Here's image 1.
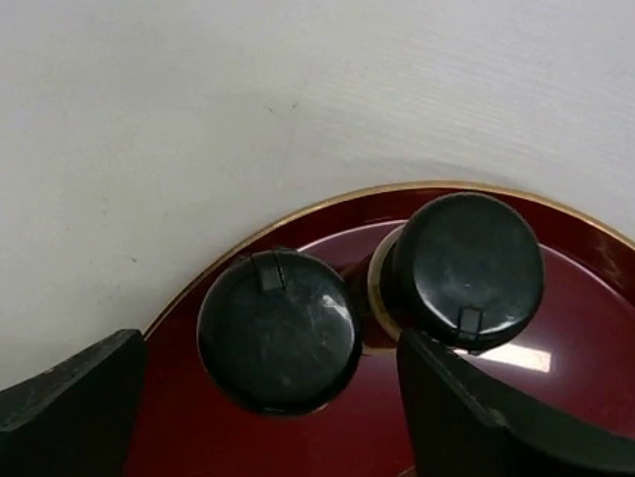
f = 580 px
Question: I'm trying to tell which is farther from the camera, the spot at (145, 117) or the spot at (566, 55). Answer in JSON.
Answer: {"result": "spot at (566, 55)"}

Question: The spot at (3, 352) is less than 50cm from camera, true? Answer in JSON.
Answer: {"result": true}

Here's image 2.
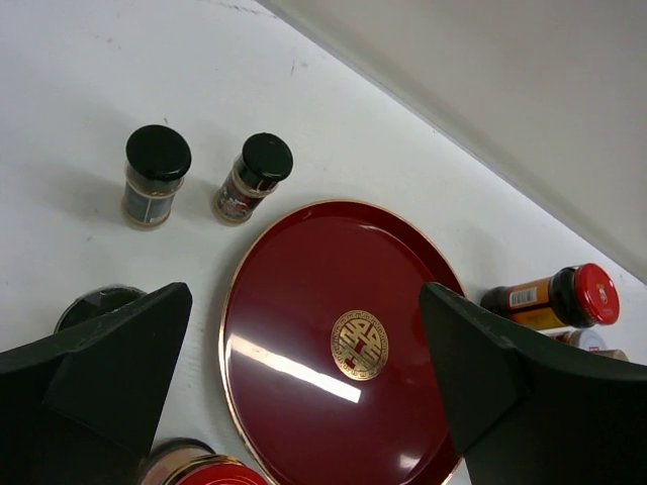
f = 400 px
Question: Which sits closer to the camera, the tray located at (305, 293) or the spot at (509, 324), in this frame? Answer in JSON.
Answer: {"result": "spot at (509, 324)"}

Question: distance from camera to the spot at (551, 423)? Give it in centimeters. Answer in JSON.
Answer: {"result_cm": 6.7}

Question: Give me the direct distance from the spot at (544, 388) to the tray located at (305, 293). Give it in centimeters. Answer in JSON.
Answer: {"result_cm": 32.8}

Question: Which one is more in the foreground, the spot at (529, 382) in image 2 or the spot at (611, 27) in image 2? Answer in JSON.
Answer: {"result": "spot at (529, 382) in image 2"}

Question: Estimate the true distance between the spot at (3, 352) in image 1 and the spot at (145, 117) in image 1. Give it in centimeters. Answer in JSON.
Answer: {"result_cm": 11.5}

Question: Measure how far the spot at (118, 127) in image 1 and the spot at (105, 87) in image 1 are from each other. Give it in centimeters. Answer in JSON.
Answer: {"result_cm": 1.9}

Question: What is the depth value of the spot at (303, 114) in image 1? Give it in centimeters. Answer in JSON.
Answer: {"result_cm": 26.6}

